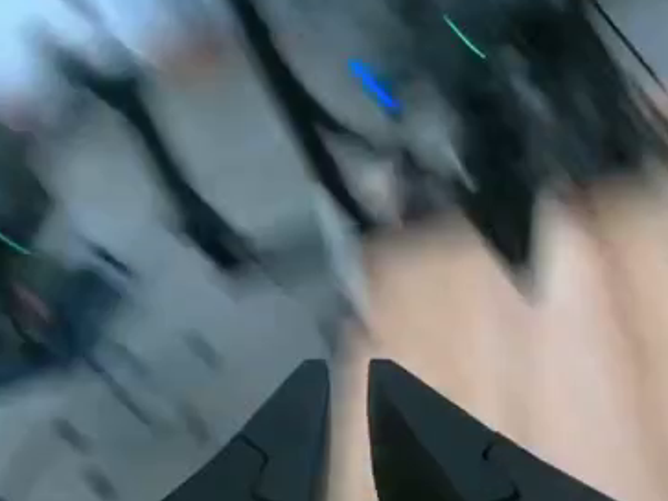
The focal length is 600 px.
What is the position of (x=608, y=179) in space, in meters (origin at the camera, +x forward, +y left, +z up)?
(0.812, -0.361, 0.092)

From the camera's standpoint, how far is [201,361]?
221.8cm

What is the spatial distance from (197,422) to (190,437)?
57 millimetres

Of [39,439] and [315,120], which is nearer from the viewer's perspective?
[315,120]

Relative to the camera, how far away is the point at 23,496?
207.4 centimetres

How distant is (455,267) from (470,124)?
1.036ft

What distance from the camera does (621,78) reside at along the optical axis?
29.67 inches

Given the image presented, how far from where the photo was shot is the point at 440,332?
72.0cm

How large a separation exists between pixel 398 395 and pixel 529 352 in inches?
23.68

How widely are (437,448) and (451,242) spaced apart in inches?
30.82

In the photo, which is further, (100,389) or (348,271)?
(100,389)

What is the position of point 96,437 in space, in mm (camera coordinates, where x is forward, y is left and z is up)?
(2139, 885, -696)

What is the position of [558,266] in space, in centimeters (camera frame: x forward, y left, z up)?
(72.8, -26.7, -2.0)

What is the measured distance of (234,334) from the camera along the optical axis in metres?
2.263

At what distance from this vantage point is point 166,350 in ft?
7.679

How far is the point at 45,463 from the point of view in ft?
7.047

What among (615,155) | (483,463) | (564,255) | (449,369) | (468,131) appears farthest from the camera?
(615,155)

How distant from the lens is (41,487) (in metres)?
2.070

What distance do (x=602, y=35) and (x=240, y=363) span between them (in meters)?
1.689

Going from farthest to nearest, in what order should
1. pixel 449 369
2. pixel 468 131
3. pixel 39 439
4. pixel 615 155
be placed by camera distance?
1. pixel 39 439
2. pixel 615 155
3. pixel 449 369
4. pixel 468 131

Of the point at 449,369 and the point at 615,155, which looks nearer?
the point at 449,369

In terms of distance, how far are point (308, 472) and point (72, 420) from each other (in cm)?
251.2

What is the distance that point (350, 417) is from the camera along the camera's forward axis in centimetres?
67.8
